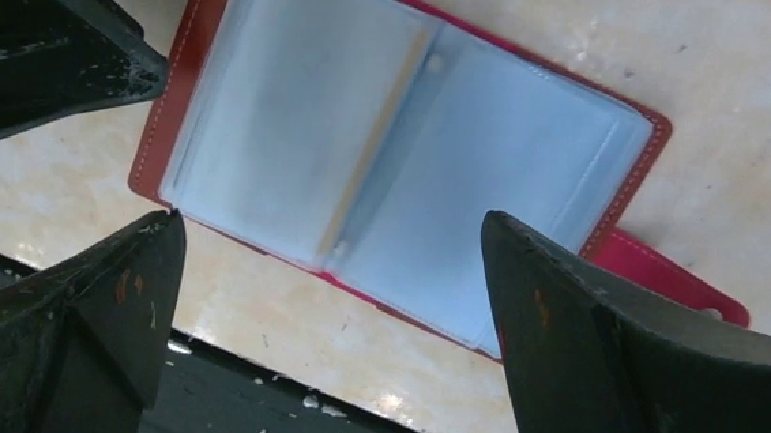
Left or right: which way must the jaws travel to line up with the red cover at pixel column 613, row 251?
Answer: Right.
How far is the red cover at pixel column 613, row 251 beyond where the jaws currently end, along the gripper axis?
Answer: 2.0 cm.
